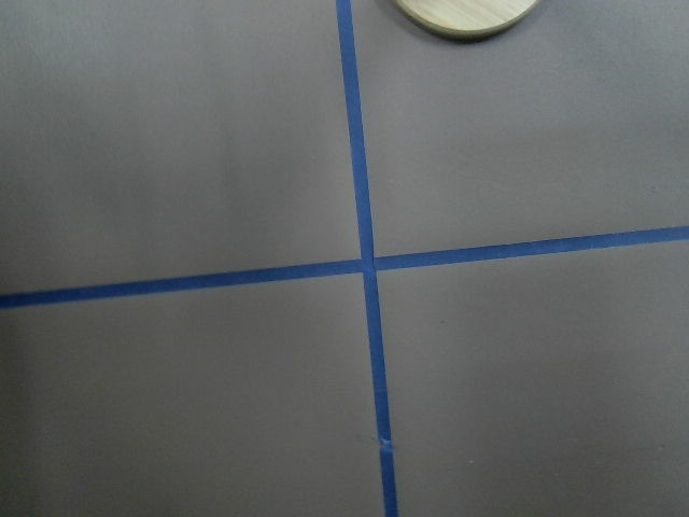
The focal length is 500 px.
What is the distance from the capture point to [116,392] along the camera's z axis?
35.9 cm

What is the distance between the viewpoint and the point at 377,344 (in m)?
0.358

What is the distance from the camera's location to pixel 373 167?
0.346 meters

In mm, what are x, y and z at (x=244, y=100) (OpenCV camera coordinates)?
(-68, -109, 341)

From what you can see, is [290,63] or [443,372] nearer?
[290,63]

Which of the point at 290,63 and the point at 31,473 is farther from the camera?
the point at 31,473

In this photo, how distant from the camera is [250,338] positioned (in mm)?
357

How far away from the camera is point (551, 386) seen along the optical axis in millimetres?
362

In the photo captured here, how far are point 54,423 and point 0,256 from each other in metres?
0.125

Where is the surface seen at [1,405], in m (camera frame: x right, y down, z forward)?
(-0.248, 0.104, 0.359)

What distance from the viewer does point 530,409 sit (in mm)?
364

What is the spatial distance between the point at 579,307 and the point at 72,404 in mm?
370

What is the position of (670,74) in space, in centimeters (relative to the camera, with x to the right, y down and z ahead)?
(22.4, -12.8, 34.2)

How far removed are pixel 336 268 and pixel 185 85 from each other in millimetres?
161

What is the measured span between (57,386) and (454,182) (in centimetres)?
31.7

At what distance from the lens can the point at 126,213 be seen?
0.347 meters

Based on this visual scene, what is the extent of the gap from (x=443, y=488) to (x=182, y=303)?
233 mm

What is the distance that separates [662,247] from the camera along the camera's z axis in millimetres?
354

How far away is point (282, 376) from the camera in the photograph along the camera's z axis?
0.360 m

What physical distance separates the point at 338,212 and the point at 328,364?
10.9cm

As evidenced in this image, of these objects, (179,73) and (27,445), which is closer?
(179,73)
